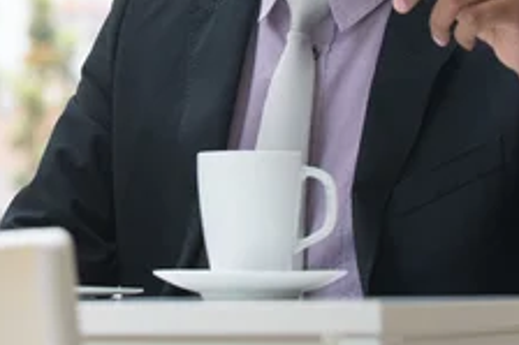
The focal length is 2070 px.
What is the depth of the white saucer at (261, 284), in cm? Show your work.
Edges: (155, 276), (344, 276)
Actual size ≈ 14.3 cm
Apparent size = 344 - 155 = 189 px
Depth = focal length · actual size / apparent size = 2070 · 14.3 / 189 = 156.6 cm
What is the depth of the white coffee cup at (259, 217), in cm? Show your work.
Edges: (198, 206), (338, 206)
Actual size ≈ 11.0 cm
Apparent size = 338 - 198 = 140 px
Depth = focal length · actual size / apparent size = 2070 · 11.0 / 140 = 162.6 cm
